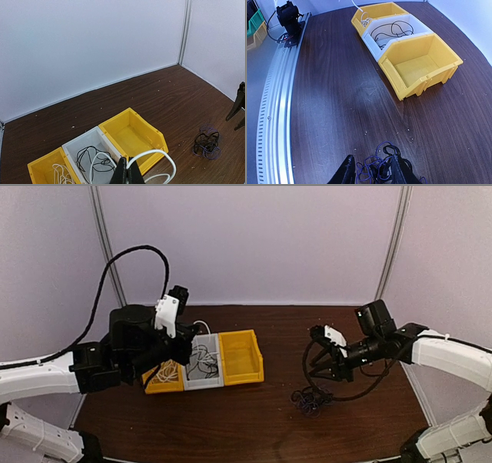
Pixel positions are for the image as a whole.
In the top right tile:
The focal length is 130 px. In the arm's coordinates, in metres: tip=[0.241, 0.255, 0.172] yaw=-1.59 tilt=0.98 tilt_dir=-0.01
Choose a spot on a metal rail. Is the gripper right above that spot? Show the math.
Metal rail: at (277, 99)
Where the gripper would land: (374, 163)
Gap right in the picture: about -0.280 m
Gap up in the picture: about 0.145 m
Picture right, in the arm's axes = (cos(yaw), sin(yaw)) = (cos(-1.59), sin(-1.59)) = (-0.019, -1.000)
Picture up, in the arm's axes = (-sin(yaw), cos(yaw)) = (1.000, -0.019)
Move = gap right * picture right + gap up * picture up = -0.280 * (-0.019, -1.000) + 0.145 * (1.000, -0.019) = (0.150, 0.277) m
Goal = tip + move = (0.241, 0.255) + (0.150, 0.277) = (0.391, 0.532) m
Distance to move = sqrt(0.150^2 + 0.277^2) = 0.315 m
Lined up (within 0.02 m)? 0.315 >= 0.02, so no
